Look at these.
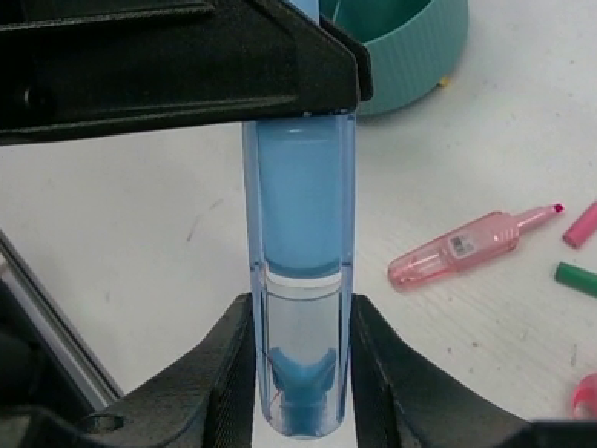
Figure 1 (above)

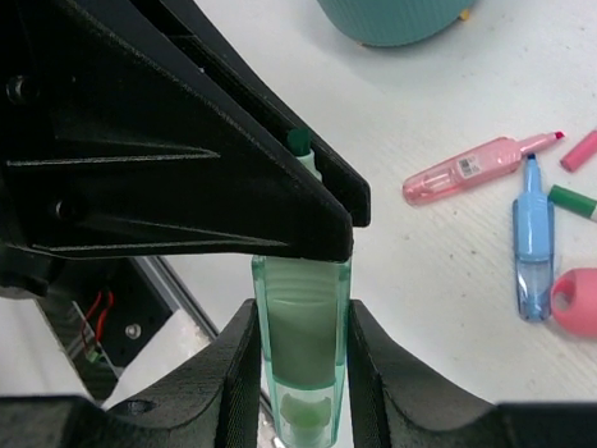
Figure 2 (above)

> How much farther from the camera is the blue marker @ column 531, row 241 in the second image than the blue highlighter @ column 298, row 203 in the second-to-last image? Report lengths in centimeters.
20.6 centimetres
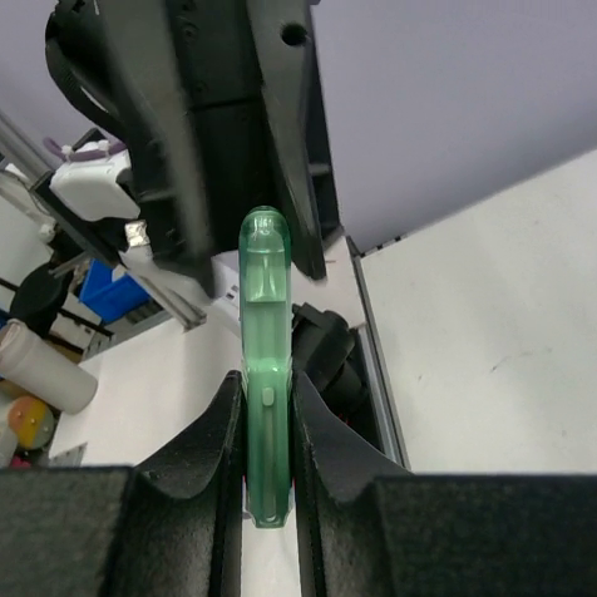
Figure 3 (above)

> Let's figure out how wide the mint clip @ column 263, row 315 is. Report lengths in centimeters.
1.2 centimetres
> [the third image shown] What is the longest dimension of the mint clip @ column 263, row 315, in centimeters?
7.8 centimetres
